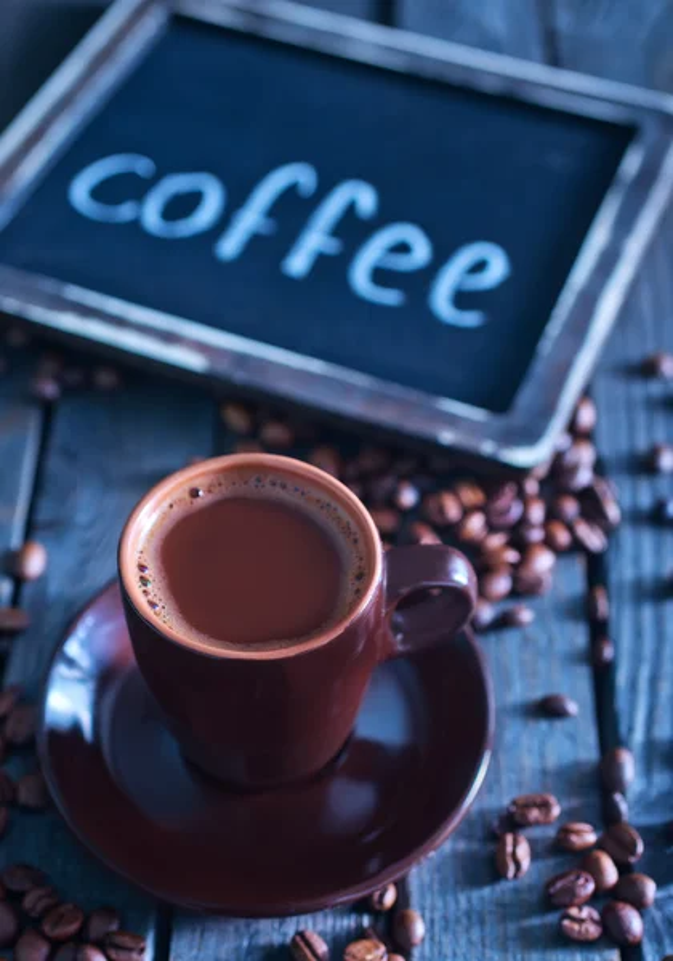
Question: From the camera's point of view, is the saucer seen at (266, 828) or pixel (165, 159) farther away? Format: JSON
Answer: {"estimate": "pixel (165, 159)"}

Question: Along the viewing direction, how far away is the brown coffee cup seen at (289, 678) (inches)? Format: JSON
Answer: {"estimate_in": 15.7}

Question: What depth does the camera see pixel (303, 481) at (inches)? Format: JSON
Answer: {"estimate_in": 16.7}

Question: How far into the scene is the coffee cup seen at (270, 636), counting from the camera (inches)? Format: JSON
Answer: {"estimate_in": 16.0}

